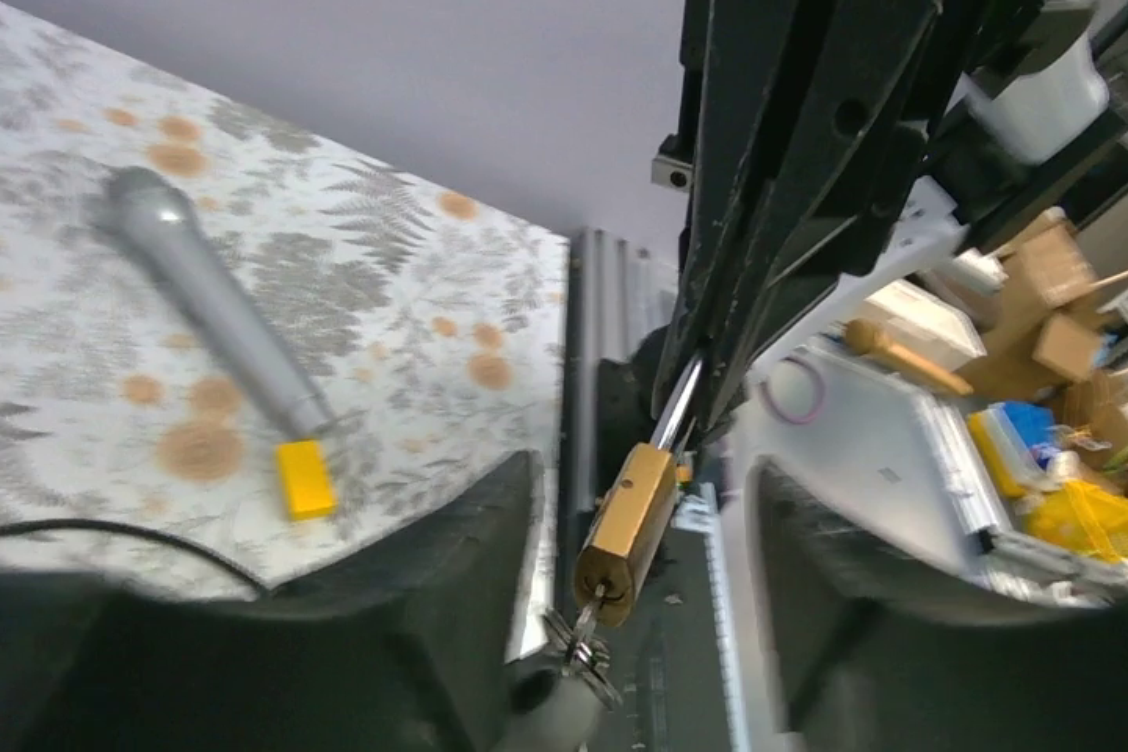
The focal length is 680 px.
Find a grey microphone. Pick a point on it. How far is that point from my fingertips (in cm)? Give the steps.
Where the fingertips would meet: at (638, 468), depth ≈ 14.9 cm
Grey microphone: at (149, 218), depth ≈ 45.2 cm
Forward = object depth - fingertip depth = 45.2 - 14.9 = 30.3 cm
Right of the fingertips ≈ -33.7 cm
Down from the fingertips ≈ -13.0 cm
Total distance = √(forward² + right² + down²) = √(30.3² + (-33.7)² + (-13.0)²) = 47.1 cm
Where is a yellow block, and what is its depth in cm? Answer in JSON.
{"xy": [310, 497], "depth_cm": 41.7}
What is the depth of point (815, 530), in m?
0.099
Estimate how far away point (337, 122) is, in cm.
67.4
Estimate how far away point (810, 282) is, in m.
0.199
